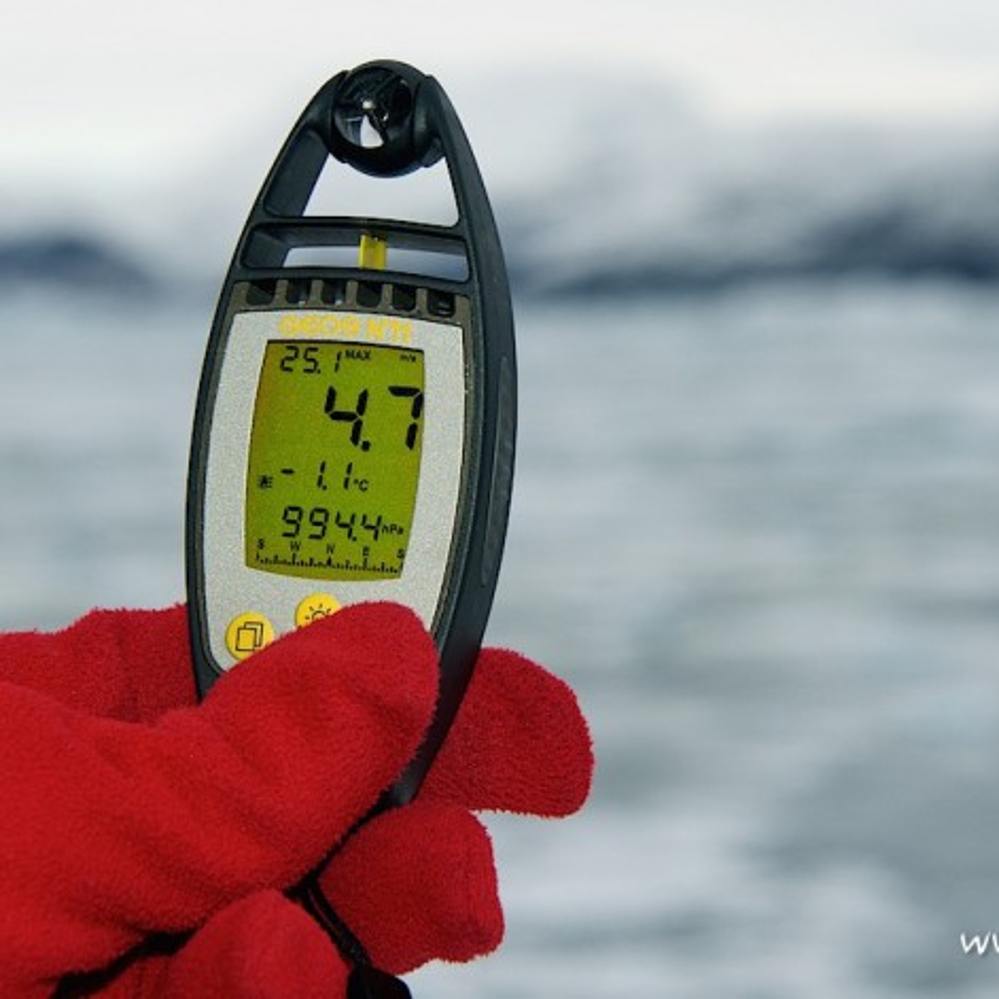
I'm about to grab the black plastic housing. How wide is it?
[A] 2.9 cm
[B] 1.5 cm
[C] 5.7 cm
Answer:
C
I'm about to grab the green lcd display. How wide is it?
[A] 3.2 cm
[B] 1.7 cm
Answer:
A
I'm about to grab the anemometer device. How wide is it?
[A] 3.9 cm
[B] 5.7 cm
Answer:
B
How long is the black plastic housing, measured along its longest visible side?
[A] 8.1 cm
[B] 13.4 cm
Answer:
B
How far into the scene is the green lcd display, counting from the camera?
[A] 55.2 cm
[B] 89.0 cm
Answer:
A
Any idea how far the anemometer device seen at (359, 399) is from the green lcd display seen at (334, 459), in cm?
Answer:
1.2 cm
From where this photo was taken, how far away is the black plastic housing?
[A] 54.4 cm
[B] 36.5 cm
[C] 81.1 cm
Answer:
A
